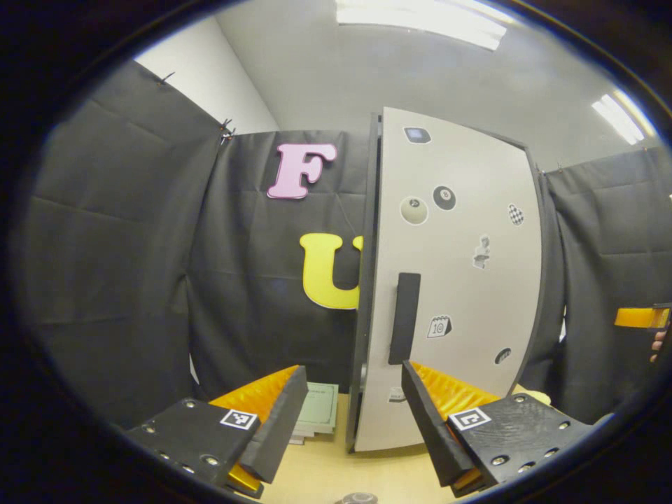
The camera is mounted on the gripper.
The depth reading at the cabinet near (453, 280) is 33.0 cm.
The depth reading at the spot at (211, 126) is 75.8 cm.
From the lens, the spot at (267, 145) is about 82.2 cm away.
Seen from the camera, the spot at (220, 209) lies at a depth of 79.1 cm.
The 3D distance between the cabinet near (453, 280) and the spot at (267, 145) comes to 89.4 cm.
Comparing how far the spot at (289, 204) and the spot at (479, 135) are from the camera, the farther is the spot at (289, 204).
